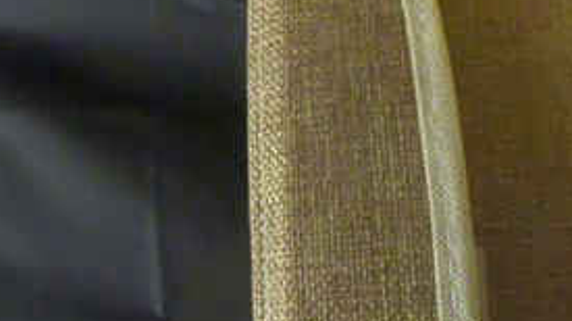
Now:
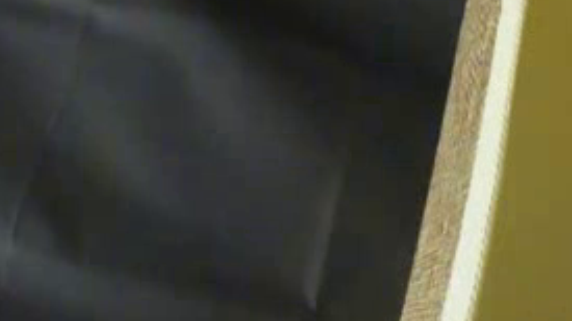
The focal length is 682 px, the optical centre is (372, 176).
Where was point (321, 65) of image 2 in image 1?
[119, 123]
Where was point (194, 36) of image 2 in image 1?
[18, 123]
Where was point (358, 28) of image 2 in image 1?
[141, 83]
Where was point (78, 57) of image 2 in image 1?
out of view
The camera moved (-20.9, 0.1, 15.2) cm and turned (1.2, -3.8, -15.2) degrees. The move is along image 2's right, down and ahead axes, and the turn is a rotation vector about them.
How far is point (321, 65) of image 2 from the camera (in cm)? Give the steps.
Match in image 1: (119, 123)
Lens distortion: too large to triangulate
Depth ≈ 81.3 cm
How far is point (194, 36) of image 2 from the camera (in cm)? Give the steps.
Match in image 1: (18, 123)
Lens distortion: too large to triangulate
Depth ≈ 81.6 cm
